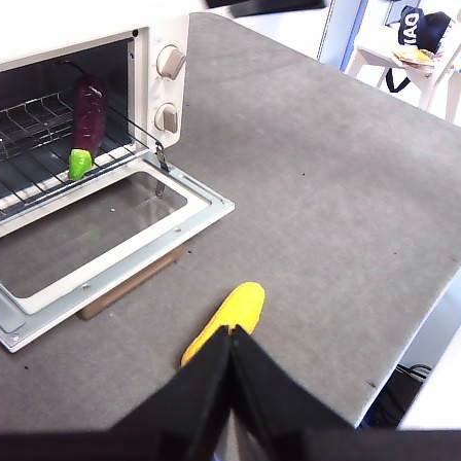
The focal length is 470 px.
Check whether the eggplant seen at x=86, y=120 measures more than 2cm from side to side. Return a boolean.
true

